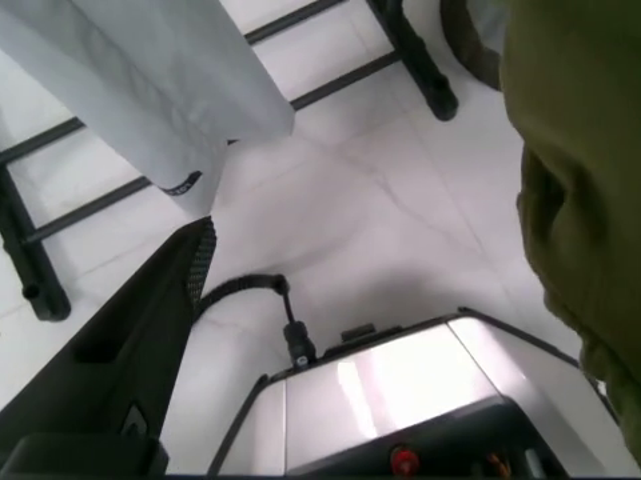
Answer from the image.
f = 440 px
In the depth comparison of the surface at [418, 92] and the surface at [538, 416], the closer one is the surface at [538, 416].
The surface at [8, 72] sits 769 millimeters from the camera.
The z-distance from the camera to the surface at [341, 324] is 709 millimeters.
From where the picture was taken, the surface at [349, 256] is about 724 millimeters away.
